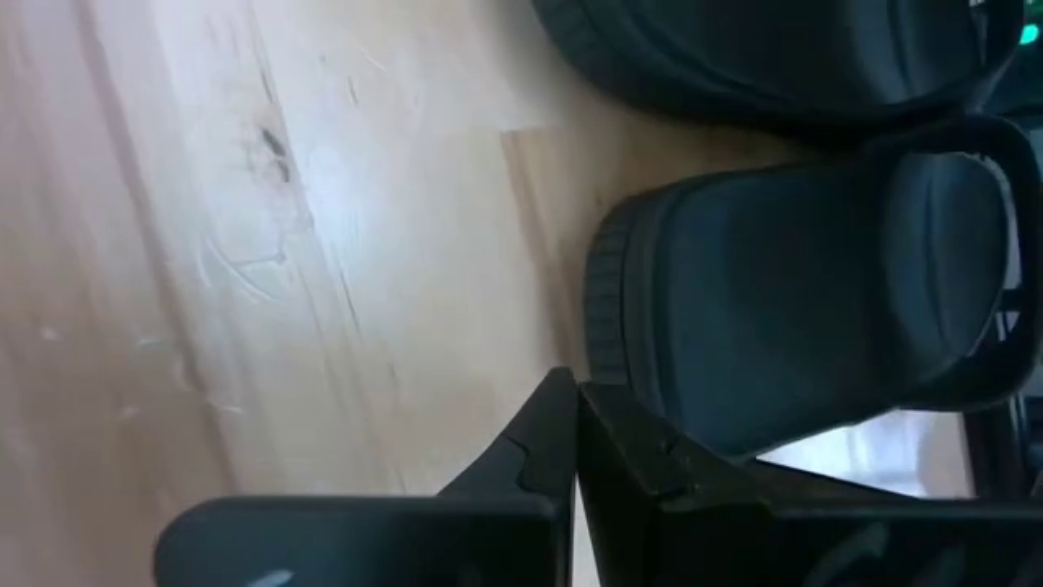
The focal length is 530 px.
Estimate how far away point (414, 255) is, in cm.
12.2
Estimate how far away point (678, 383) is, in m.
0.13
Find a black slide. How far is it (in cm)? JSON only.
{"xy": [794, 284], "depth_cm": 15.4}
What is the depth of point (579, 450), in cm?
8.7
